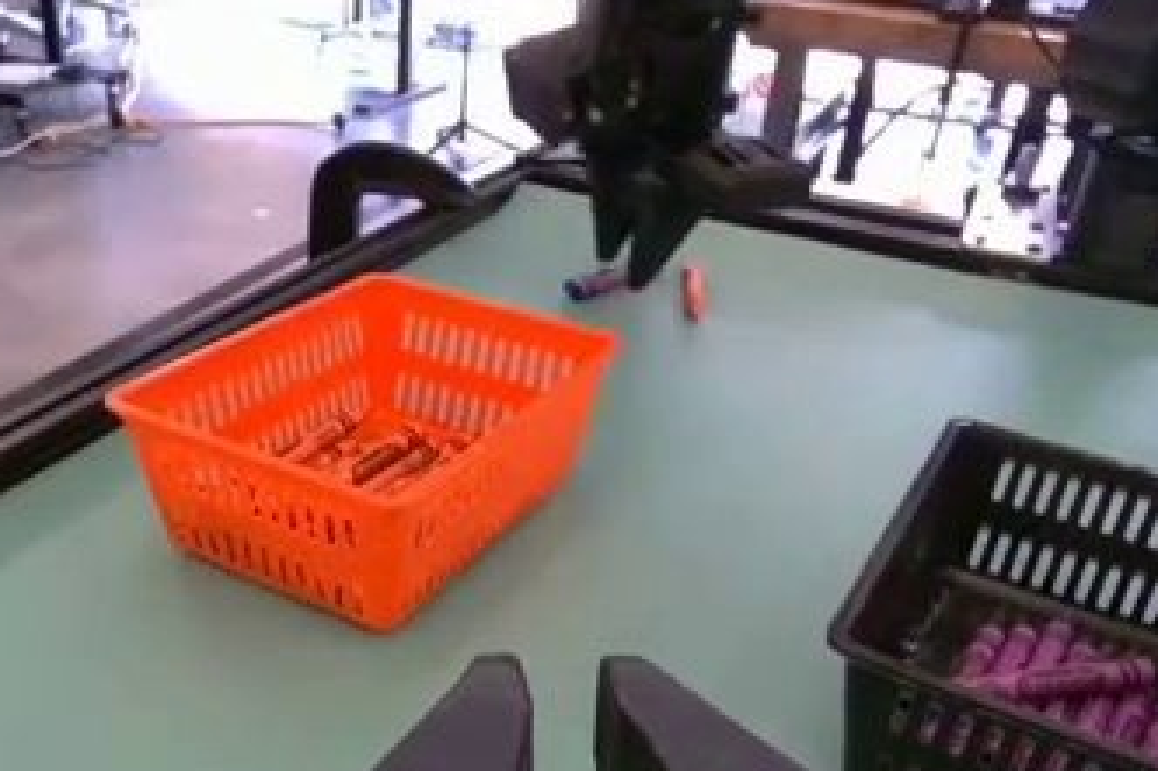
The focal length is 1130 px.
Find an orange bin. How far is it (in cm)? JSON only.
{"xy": [395, 354], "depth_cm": 47.3}
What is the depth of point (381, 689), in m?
0.334
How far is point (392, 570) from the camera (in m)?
0.342
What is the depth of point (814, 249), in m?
0.715
